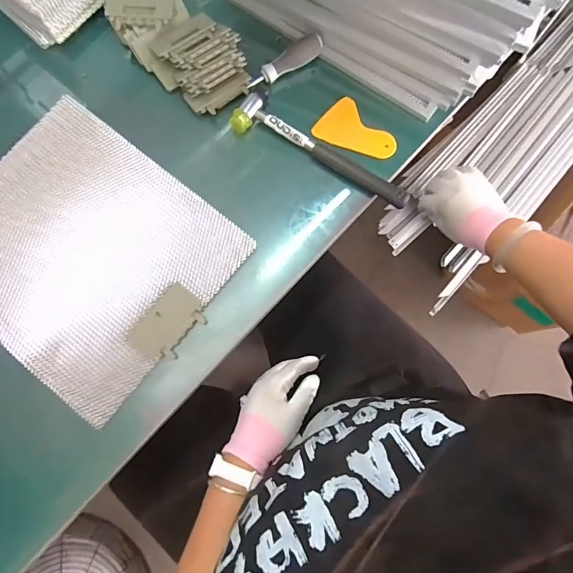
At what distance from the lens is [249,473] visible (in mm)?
433

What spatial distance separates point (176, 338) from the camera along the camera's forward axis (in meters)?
0.457

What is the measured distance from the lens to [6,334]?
1.464 ft

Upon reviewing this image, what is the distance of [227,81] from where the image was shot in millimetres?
507

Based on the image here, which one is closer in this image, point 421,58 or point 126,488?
point 421,58

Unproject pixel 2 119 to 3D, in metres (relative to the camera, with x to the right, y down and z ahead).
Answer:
(-0.423, -0.249, 0.590)

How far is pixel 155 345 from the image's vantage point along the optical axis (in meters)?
0.456

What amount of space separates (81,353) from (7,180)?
0.804ft

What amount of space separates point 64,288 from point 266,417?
28.1 cm

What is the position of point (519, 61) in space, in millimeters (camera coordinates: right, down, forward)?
(406, -393, 691)

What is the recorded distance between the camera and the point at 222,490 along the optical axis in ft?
1.402

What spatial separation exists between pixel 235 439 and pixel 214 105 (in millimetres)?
415

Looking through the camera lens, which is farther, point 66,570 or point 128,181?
point 66,570

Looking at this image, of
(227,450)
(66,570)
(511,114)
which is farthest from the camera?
(66,570)

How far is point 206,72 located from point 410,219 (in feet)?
1.286

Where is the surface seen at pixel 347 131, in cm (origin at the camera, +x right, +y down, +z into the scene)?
(8.0, -20.2, 51.7)

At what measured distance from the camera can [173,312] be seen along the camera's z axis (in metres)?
0.462

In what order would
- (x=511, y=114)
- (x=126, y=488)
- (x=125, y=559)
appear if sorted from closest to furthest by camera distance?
(x=126, y=488) < (x=511, y=114) < (x=125, y=559)

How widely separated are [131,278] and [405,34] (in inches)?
16.77

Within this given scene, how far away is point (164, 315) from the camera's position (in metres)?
0.463

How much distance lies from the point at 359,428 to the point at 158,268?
0.964 feet

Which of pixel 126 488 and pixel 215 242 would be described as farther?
pixel 126 488

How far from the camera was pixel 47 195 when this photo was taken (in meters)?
0.489
